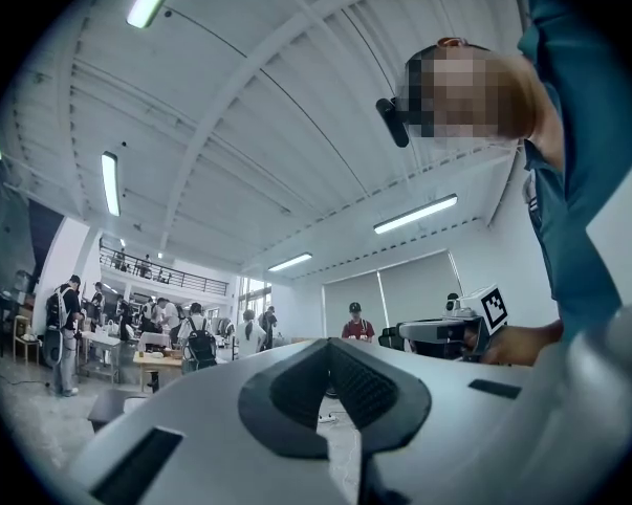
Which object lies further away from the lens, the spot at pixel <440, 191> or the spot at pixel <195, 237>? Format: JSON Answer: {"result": "spot at pixel <195, 237>"}
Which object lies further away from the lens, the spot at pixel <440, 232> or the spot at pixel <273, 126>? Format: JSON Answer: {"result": "spot at pixel <440, 232>"}
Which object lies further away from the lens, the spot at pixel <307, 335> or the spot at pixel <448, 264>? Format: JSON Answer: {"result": "spot at pixel <307, 335>"}
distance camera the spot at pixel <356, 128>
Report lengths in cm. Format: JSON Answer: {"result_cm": 124}
